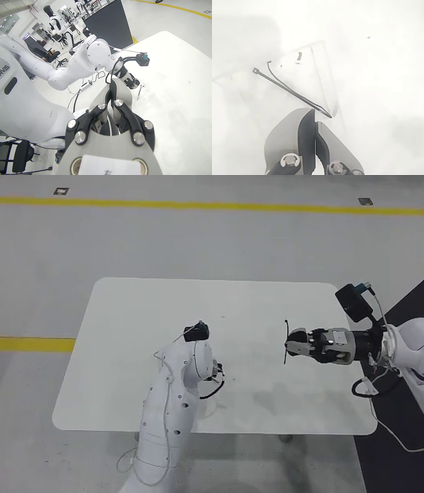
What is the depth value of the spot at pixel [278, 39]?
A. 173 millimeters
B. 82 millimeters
A
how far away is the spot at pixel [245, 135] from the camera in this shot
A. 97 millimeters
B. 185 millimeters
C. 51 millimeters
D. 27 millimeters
B
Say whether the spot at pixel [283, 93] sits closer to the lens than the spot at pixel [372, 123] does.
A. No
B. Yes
B
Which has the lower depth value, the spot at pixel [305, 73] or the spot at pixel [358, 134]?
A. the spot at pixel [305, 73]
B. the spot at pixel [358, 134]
A
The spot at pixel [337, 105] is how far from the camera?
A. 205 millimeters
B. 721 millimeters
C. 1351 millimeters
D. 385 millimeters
A
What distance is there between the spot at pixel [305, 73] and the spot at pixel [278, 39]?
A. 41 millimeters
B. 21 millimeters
A
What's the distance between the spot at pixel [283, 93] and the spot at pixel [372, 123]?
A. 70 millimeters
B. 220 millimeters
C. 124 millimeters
C
